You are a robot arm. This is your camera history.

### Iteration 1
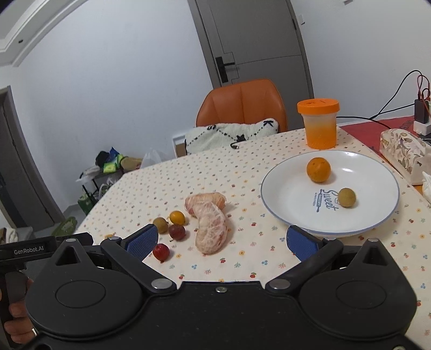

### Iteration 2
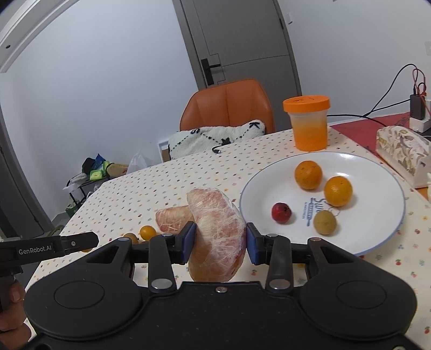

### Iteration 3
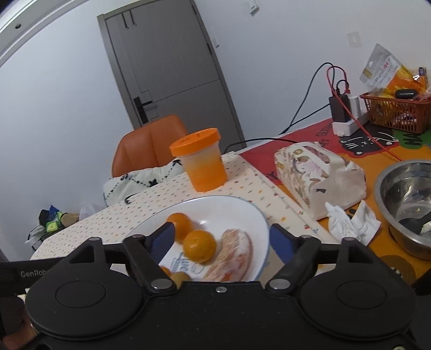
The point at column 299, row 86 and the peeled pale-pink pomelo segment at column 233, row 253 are 35.0 in apart.
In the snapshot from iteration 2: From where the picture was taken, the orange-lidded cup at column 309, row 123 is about 14.2 in away.
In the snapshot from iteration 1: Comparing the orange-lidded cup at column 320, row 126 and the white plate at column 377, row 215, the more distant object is the orange-lidded cup.
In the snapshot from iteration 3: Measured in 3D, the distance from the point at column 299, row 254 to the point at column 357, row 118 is 19.6 in.
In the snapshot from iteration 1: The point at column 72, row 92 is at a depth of 61.1 in.
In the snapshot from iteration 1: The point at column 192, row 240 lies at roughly 11.1 in from the camera.
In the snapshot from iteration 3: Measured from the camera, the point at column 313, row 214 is 8.4 in away.
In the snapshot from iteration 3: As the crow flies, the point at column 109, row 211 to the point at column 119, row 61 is 57.3 in.
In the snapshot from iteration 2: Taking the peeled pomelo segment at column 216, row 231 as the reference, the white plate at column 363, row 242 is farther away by 1.2 in.
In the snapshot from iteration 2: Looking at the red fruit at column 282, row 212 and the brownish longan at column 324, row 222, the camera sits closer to the brownish longan.
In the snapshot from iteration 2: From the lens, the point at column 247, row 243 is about 4.7 in away.
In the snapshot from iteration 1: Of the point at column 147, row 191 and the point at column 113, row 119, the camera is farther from the point at column 113, row 119.
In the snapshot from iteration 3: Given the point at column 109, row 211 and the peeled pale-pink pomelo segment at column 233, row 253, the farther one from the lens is the point at column 109, row 211.
